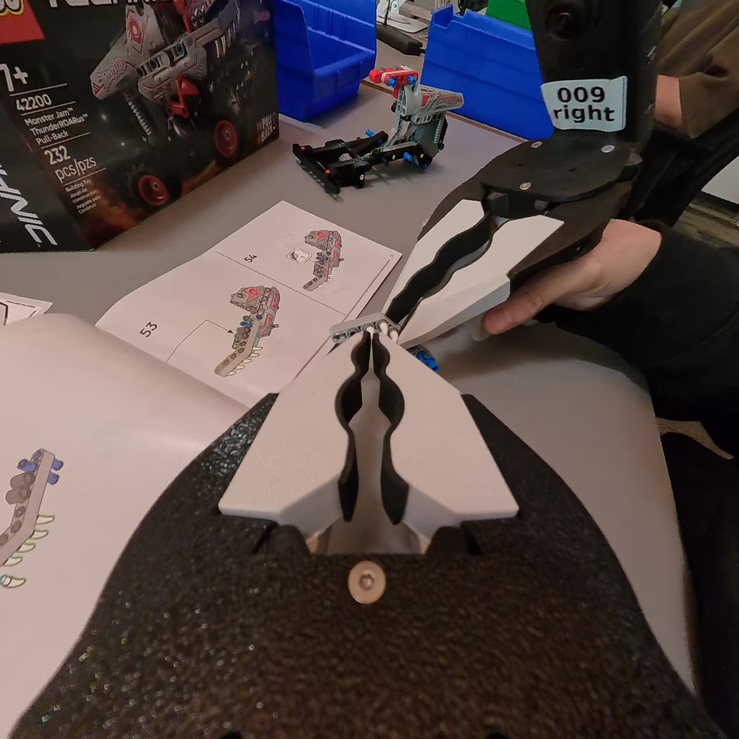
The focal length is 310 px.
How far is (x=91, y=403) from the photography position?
0.134 meters

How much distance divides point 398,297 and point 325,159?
25.6cm

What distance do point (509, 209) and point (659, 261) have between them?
3.81 inches

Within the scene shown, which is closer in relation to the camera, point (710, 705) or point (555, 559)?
point (555, 559)

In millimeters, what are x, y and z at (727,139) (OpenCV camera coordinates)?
(858, -552, 742)

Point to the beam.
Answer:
(356, 328)

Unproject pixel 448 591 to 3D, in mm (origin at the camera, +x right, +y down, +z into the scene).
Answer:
(12, 35, 49)

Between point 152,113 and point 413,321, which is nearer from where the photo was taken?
point 413,321

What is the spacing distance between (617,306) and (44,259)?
386 mm

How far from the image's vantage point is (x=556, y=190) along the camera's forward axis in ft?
0.525

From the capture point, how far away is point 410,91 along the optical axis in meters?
0.301

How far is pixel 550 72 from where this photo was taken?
0.156 metres

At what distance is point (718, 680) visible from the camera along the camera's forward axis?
0.142 meters

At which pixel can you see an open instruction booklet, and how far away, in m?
(256,296), 0.222 m

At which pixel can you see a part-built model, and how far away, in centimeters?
[376,136], 33.4 centimeters

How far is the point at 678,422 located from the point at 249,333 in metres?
0.338

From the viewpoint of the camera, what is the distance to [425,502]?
0.219 ft

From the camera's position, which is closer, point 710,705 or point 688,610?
point 710,705

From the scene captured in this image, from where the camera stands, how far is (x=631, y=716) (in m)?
0.038

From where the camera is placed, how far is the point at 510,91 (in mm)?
501
